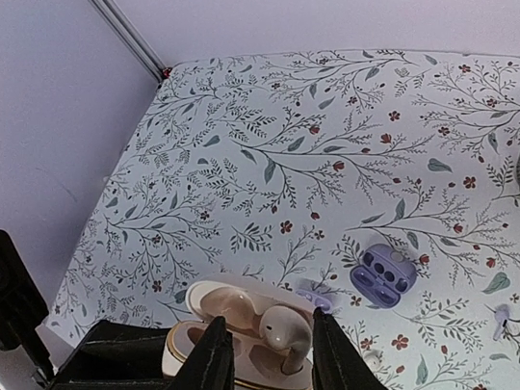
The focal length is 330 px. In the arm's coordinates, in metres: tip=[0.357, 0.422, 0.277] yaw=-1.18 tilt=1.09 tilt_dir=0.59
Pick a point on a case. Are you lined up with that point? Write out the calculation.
Case: at (232, 307)
Where the gripper would land if lowered vertically: (279, 331)
Gap right in the picture: about -0.018 m
Gap up in the picture: about 0.009 m
Picture right, in the arm's axes = (cos(yaw), sin(yaw)) = (cos(-1.18), sin(-1.18)) = (0.381, -0.925)
Picture up, in the arm's axes = (-sin(yaw), cos(yaw)) = (0.925, 0.381)
Move = gap right * picture right + gap up * picture up = -0.018 * (0.381, -0.925) + 0.009 * (0.925, 0.381) = (0.001, 0.020) m
New position = tip + move = (0.357, 0.422) + (0.001, 0.020) = (0.358, 0.442) m
Distance to move = sqrt(0.001^2 + 0.020^2) = 0.02002 m
Lined up (within 0.02 m)? 0.02002 >= 0.02, so no
